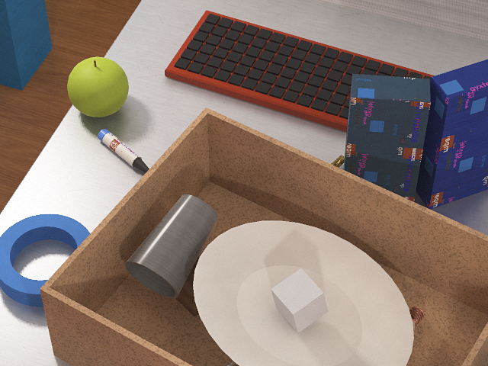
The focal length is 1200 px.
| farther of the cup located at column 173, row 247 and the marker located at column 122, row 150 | the marker |
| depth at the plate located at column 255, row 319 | 122 centimeters |
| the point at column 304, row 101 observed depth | 151 centimeters |
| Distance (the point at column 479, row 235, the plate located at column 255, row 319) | 25 centimeters |
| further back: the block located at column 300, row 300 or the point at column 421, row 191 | the point at column 421, row 191 |
